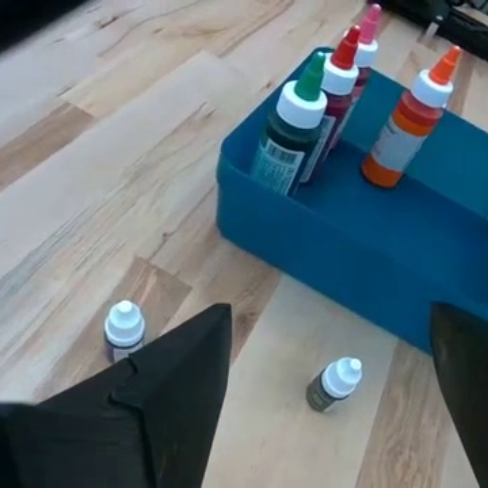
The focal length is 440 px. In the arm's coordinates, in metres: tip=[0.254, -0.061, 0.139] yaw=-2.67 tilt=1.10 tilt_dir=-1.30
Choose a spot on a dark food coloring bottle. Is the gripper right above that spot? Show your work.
Dark food coloring bottle: pixel (286, 144)
Where the gripper would land: (207, 471)
Error right in the picture ≈ 0.008 m
Error up in the picture ≈ 0.162 m
Picture right, in the arm's axes = (cos(yaw), sin(yaw)) = (cos(-2.67), sin(-2.67)) = (-0.891, -0.454)
Picture up, in the arm's axes = (-sin(yaw), cos(yaw)) = (0.454, -0.891)
Move = error right * picture right + error up * picture up = 0.008 * (-0.891, -0.454) + 0.162 * (0.454, -0.891) = (0.066, -0.148) m
Target = tip + move = (0.254, -0.061) + (0.066, -0.148) = (0.320, -0.209) m
Distance to move = sqrt(0.066^2 + (-0.148)^2) = 0.162 m
Lined up (within 0.02 m)? 0.162 >= 0.02, so no
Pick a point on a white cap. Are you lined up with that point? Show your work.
White cap: pixel (124, 323)
Where the gripper would land: (207, 471)
Error right in the picture ≈ -0.055 m
Error up in the picture ≈ 0.048 m
Picture right, in the arm's axes = (cos(yaw), sin(yaw)) = (cos(-2.67), sin(-2.67)) = (-0.891, -0.454)
Picture up, in the arm's axes = (-sin(yaw), cos(yaw)) = (0.454, -0.891)
Move = error right * picture right + error up * picture up = -0.055 * (-0.891, -0.454) + 0.048 * (0.454, -0.891) = (0.071, -0.018) m
Target = tip + move = (0.254, -0.061) + (0.071, -0.018) = (0.325, -0.079) m
Distance to move = sqrt(0.071^2 + (-0.018)^2) = 0.073 m
Lined up (within 0.02 m)? 0.073 >= 0.02, so no
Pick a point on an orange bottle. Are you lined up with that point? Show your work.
Orange bottle: pixel (416, 114)
Where the gripper would land: (207, 471)
Error right in the picture ≈ 0.103 m
Error up in the picture ≈ 0.229 m
Picture right, in the arm's axes = (cos(yaw), sin(yaw)) = (cos(-2.67), sin(-2.67)) = (-0.891, -0.454)
Picture up, in the arm's axes = (-sin(yaw), cos(yaw)) = (0.454, -0.891)
Move = error right * picture right + error up * picture up = 0.103 * (-0.891, -0.454) + 0.229 * (0.454, -0.891) = (0.012, -0.251) m
Target = tip + move = (0.254, -0.061) + (0.012, -0.251) = (0.266, -0.312) m
Distance to move = sqrt(0.012^2 + (-0.251)^2) = 0.251 m
Lined up (within 0.02 m)? 0.251 >= 0.02, so no
